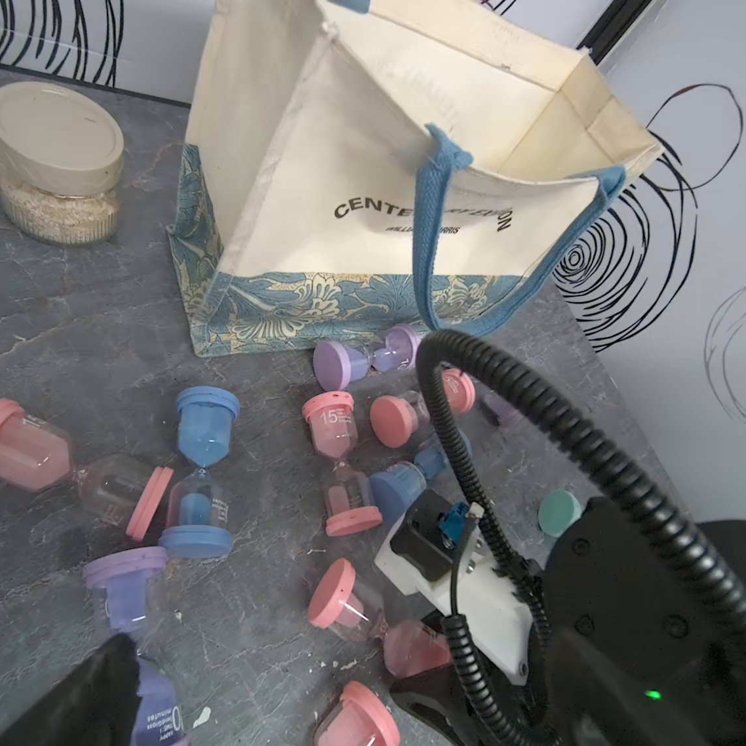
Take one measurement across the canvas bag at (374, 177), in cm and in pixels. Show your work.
True size ≈ 33.3 cm
Edges: (180, 177), (632, 177)
Size in pixels = 632 - 180 = 452 px
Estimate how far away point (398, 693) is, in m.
0.278
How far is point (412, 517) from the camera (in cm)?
23.0
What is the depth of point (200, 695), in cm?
25.9
